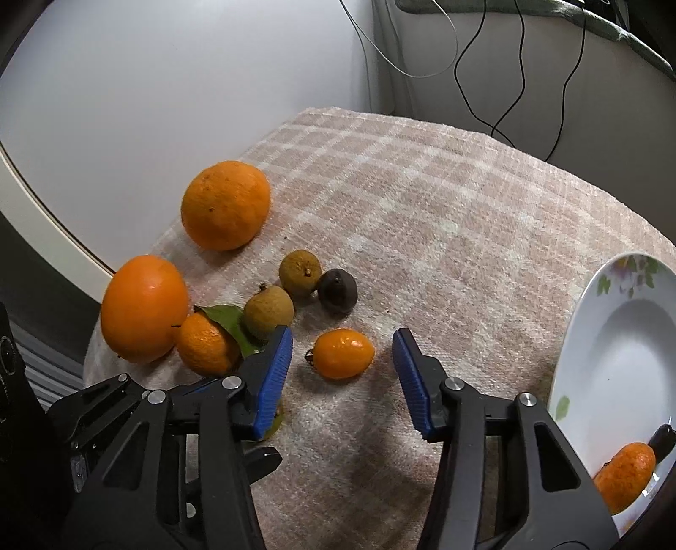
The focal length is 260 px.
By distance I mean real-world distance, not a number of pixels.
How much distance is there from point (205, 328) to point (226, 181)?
0.327 ft

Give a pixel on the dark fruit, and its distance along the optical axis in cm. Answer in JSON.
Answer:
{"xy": [337, 292], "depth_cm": 13.3}

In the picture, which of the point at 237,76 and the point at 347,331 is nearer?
the point at 347,331

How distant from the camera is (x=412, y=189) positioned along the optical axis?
0.181 m

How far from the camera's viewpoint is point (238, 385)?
73 mm

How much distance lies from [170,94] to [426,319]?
32.1 cm

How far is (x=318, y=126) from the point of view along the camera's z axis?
27.2cm

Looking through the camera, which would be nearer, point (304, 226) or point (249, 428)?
point (249, 428)

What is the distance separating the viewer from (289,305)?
138mm

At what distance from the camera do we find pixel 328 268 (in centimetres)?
16.0

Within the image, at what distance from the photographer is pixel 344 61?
35.1 centimetres

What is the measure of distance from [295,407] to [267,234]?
125mm

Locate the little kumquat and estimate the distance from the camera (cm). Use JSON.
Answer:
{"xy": [343, 353], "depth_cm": 11.1}

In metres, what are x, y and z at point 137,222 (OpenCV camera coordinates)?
(-0.233, -0.051, 0.229)

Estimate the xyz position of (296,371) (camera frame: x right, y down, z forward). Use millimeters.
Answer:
(-23, 54, 128)

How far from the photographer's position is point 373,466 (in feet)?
0.299

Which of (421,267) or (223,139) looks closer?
(421,267)

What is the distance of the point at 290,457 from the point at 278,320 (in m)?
0.073

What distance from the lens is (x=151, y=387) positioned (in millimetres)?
135

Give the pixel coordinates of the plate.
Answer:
(592, 339)
